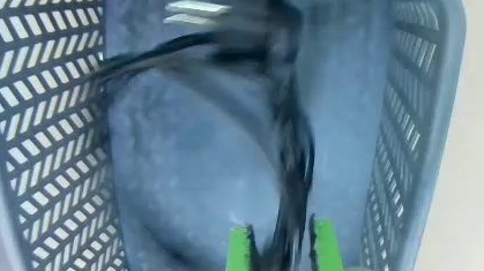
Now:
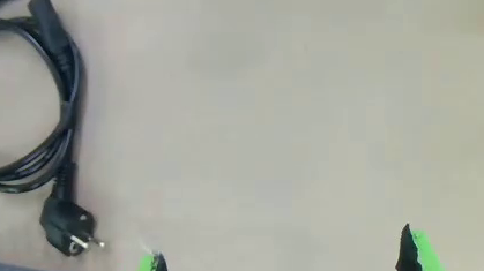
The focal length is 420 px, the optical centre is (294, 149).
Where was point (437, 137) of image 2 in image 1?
out of view
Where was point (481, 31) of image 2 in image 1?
out of view
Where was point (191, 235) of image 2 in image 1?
out of view
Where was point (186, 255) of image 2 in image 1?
out of view
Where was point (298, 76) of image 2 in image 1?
out of view
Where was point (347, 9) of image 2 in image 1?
out of view
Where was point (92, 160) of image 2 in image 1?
out of view
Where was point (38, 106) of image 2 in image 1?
out of view
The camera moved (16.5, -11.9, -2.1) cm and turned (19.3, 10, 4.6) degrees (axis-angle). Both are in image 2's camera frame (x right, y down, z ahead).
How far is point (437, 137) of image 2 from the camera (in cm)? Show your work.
Same point in image 1: out of view, so can't triangulate
Depth by eye ≈ 30.5 cm
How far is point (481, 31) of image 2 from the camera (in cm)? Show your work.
Same point in image 1: out of view, so can't triangulate
Depth by eye ≈ 30.3 cm
